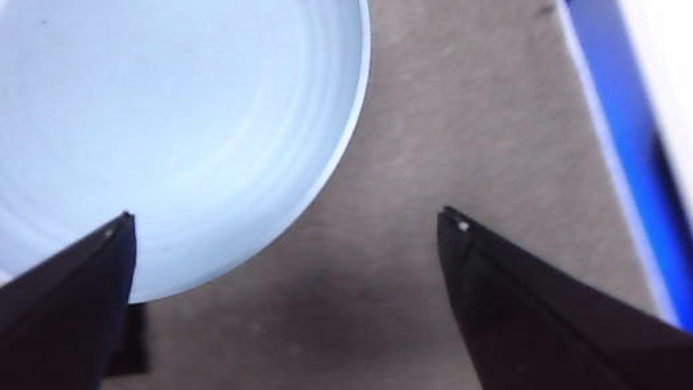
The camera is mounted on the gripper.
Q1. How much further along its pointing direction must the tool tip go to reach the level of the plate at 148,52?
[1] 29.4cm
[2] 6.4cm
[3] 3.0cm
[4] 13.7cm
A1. [4] 13.7cm

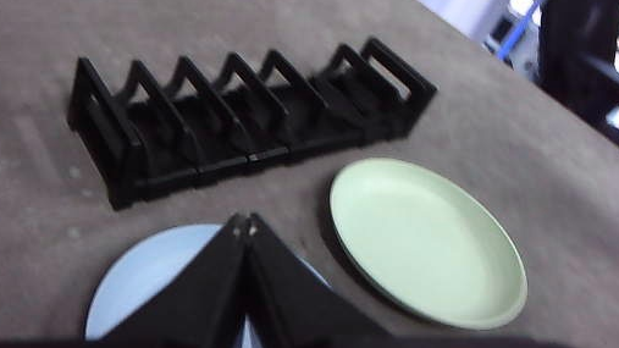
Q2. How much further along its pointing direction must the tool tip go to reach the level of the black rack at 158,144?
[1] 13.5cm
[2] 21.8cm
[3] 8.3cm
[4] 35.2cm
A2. [4] 35.2cm

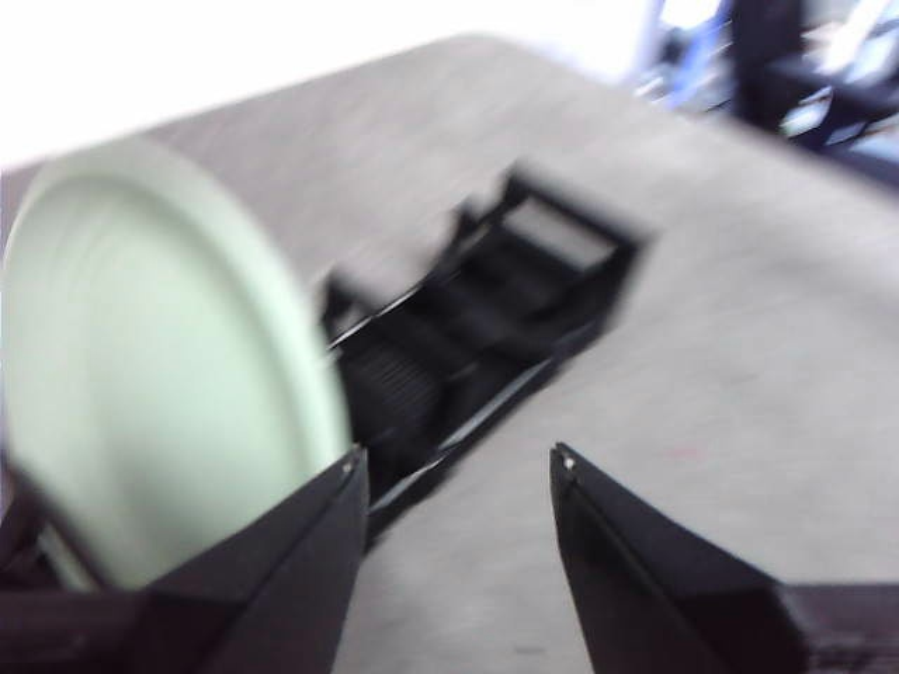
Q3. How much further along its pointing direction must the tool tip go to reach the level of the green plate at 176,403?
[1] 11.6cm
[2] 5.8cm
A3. [1] 11.6cm

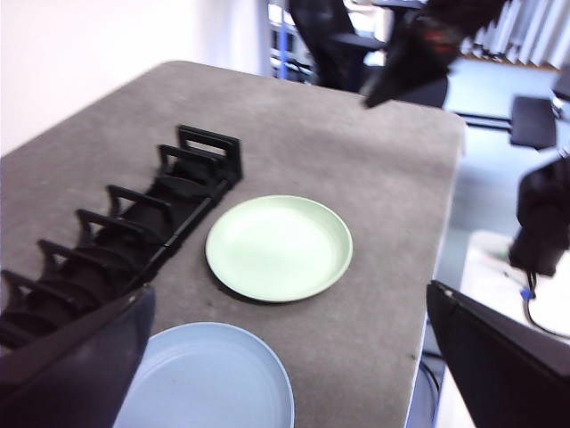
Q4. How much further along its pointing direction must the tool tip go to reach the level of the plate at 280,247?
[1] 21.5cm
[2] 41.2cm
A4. [2] 41.2cm

